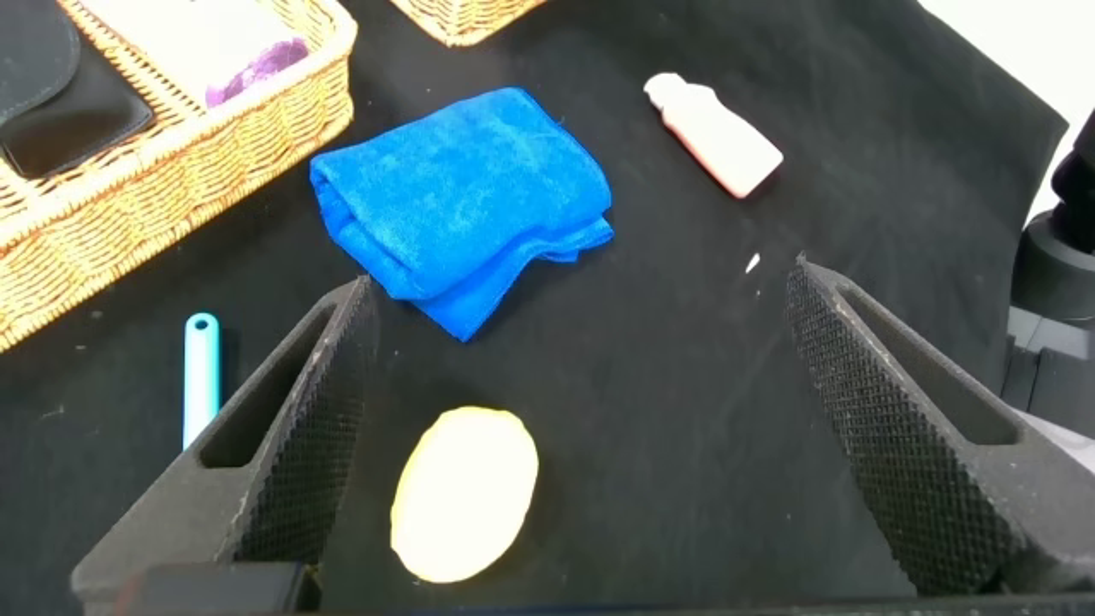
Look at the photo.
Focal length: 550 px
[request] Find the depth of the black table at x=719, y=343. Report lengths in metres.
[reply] 0.360 m.
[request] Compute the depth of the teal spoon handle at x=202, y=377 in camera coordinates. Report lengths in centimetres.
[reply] 26.3 cm.
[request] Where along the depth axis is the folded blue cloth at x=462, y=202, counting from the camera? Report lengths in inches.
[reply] 12.1 in.
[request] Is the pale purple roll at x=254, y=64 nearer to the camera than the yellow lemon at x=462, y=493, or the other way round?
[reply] The yellow lemon.
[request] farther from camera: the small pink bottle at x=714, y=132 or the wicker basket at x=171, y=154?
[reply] The small pink bottle.
